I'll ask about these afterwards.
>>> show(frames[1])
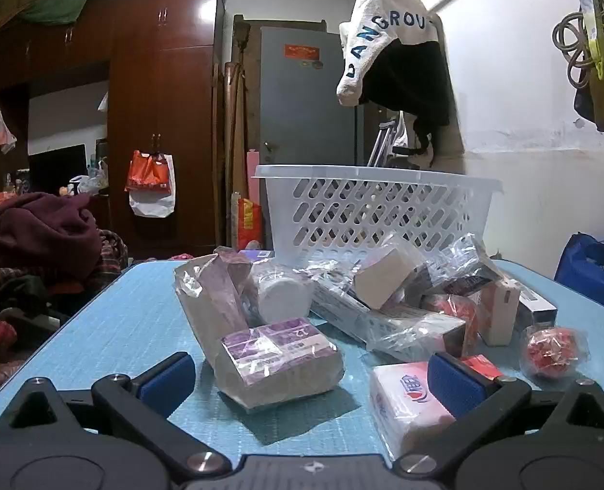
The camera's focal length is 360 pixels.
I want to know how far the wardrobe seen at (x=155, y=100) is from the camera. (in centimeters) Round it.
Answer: 224
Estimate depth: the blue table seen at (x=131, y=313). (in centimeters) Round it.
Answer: 31
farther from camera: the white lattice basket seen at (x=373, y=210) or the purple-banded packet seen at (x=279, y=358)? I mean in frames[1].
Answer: white lattice basket
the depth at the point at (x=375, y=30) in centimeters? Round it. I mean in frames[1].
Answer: 119
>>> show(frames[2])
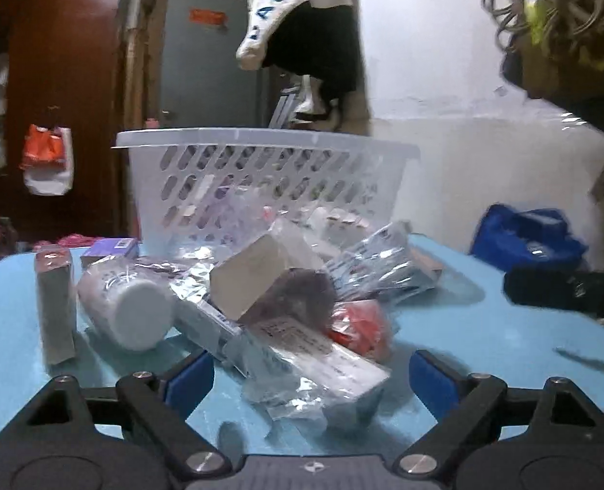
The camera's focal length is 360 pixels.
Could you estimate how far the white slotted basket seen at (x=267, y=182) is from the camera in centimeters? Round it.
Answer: 31
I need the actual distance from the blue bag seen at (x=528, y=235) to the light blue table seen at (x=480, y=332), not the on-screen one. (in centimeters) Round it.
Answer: 59
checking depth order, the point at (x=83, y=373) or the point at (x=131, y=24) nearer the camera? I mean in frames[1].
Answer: point at (x=83, y=373)
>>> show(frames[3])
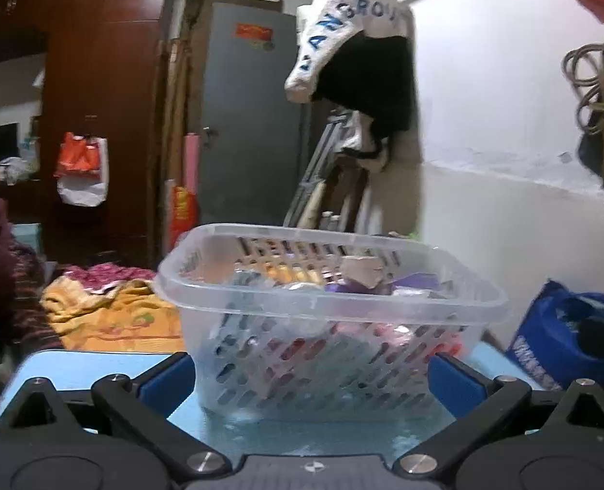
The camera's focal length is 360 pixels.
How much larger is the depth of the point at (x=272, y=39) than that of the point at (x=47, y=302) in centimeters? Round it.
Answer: 147
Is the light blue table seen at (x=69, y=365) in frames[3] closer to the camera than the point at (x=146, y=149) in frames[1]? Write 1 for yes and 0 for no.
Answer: 1
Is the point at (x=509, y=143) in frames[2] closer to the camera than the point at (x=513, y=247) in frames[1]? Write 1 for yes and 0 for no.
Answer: 1
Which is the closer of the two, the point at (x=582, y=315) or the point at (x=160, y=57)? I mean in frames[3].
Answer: point at (x=582, y=315)
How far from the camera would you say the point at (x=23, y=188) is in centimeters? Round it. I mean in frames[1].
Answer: 238
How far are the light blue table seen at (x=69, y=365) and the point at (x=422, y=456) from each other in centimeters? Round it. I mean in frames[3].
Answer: 37
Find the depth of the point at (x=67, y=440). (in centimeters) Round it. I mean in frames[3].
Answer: 5
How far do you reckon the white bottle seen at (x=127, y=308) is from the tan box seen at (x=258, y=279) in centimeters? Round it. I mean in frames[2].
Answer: 8
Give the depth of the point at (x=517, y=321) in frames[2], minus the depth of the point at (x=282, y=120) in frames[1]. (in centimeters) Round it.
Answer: -245
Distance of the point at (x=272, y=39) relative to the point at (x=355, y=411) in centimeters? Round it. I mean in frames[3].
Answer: 272
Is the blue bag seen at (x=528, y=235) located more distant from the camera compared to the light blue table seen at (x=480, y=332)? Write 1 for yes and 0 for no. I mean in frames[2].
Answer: 1
